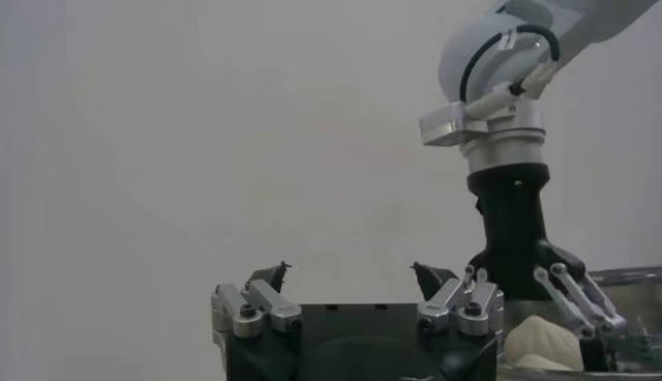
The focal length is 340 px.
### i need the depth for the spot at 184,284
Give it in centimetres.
The spot at 184,284 sits about 50.9 cm away.

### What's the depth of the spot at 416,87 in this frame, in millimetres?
558 mm from the camera.

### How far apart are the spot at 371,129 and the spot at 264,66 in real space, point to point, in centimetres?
Straight line: 19.4 cm.

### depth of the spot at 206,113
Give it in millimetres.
I'd say 516 mm.

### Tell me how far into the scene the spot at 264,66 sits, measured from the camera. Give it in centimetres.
Looks like 52.7 cm.

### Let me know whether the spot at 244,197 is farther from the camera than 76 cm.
No

